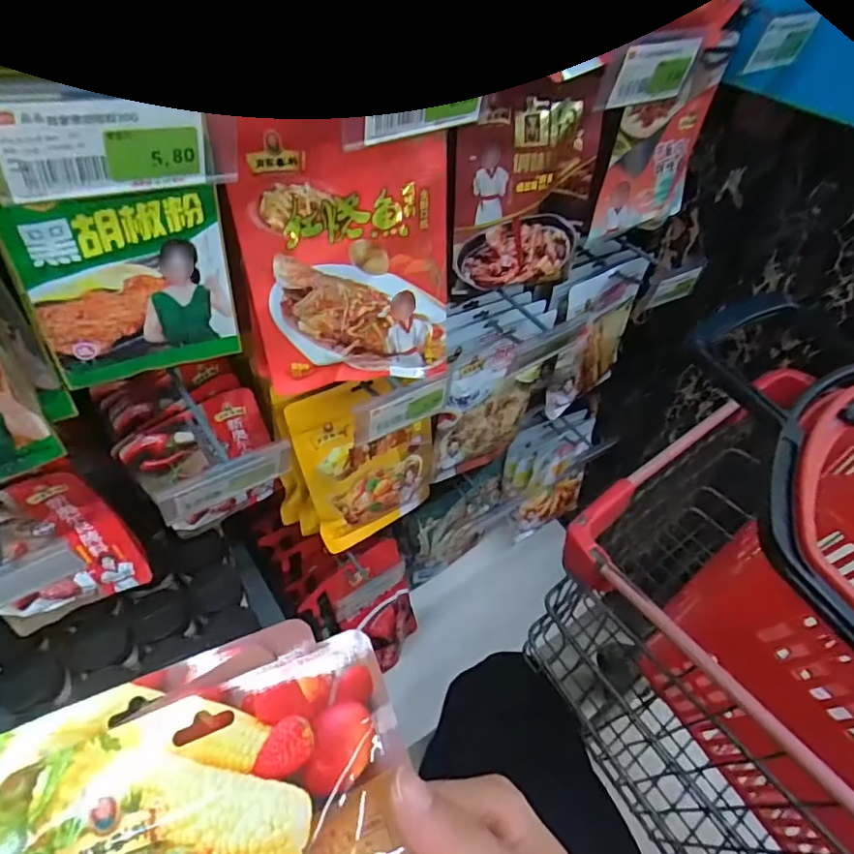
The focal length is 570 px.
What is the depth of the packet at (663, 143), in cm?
59.1
